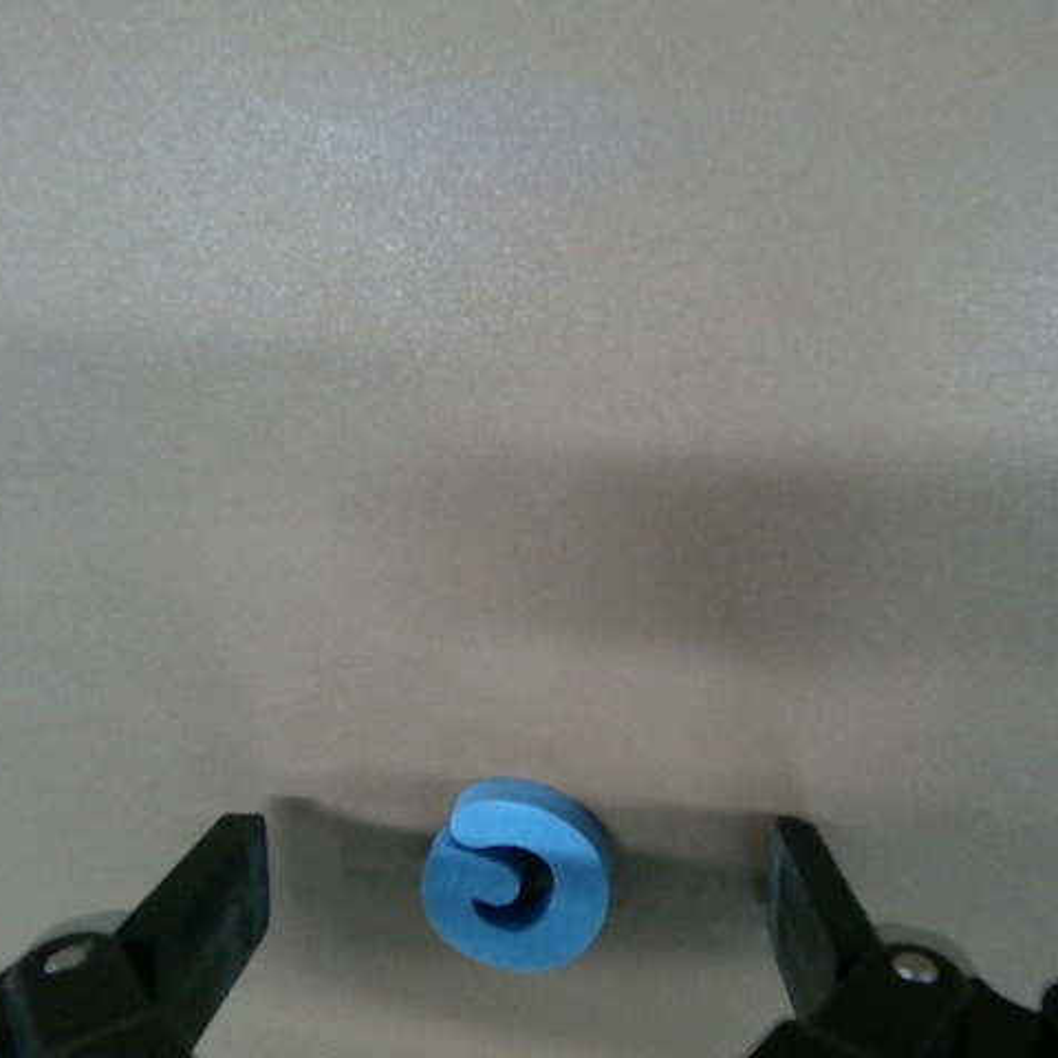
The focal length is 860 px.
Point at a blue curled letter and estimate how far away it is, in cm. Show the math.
Location: (514, 873)
Edges: (431, 848), (609, 907)
Span in pixels = sqrt((609 - 431)^2 + (907 - 848)^2) = 188 px
True span: about 3.2 cm
Depth = focal length * true span / span in pixels = 860 * 3.2 / 188 = 14.6 cm
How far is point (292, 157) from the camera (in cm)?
13.1
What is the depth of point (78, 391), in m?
0.141
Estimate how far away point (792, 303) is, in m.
0.129
